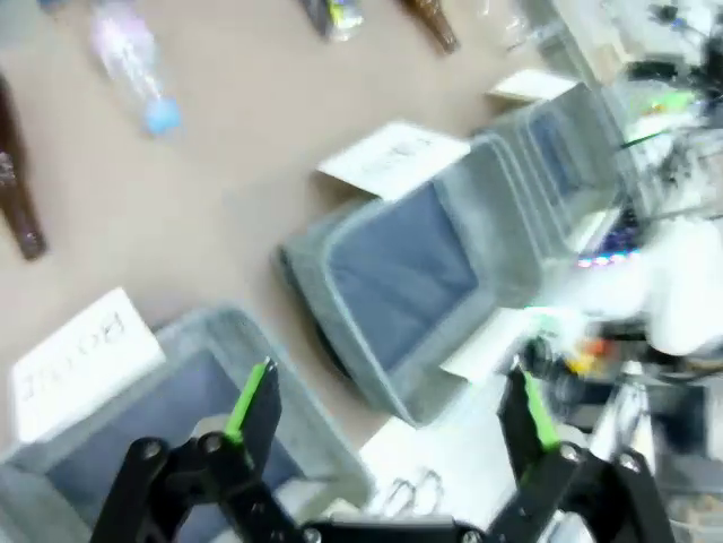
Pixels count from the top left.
> Estimate how far from the lens the spot at <85, 68> is.
Roughly 0.298 m from the viewpoint.
> Could you estimate how far the spot at <284, 275> is from the camera?
0.398 m, roughly.
> camera to the spot at <604, 88> distance pls
Around 1.144 m.
> For this image, determine the depth of the spot at <90, 417>.
I'd estimate 0.286 m.
> camera distance: the spot at <225, 274> less than the spot at <438, 373>? Reply YES or NO.
YES
